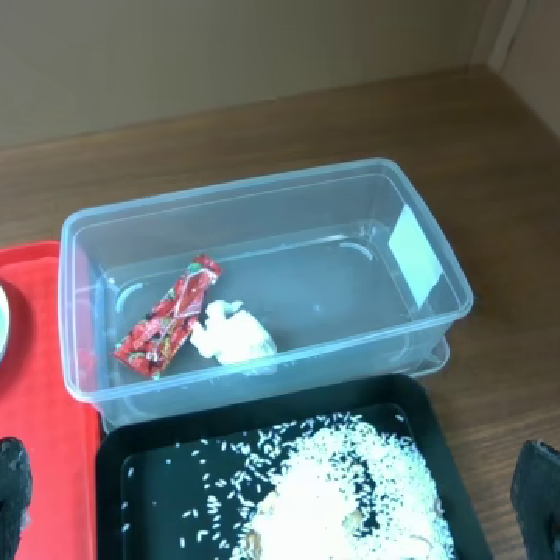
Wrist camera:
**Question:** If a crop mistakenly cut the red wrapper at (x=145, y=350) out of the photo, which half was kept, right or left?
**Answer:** Right

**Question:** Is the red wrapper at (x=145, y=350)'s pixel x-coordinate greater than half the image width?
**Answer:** No

